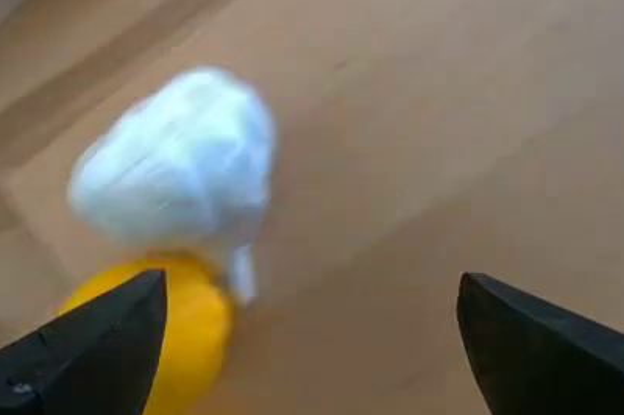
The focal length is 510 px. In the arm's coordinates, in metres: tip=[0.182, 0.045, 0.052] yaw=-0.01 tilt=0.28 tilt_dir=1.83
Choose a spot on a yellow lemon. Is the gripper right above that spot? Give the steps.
Yellow lemon: pixel (200, 309)
Spot straight below the gripper: (295, 247)
Error right in the image ~ -0.029 m
Error up in the image ~ -0.015 m
Image right, in the arm's axes = (cos(yaw), sin(yaw)) = (cos(-0.01), sin(-0.01)) = (1.000, -0.010)
Image up, in the arm's axes = (-sin(yaw), cos(yaw)) = (0.010, 1.000)
Move = error right * image right + error up * image up = -0.029 * (1.000, -0.010) + (-0.015) * (0.010, 1.000) = (-0.029, -0.015) m
Target = tip + move = (0.182, 0.045) + (-0.029, -0.015) = (0.153, 0.030) m
Distance to move = sqrt((-0.029)**2 + (-0.015)**2) = 0.033 m
Lined up (within 0.02 m)? 0.033 >= 0.02, so no
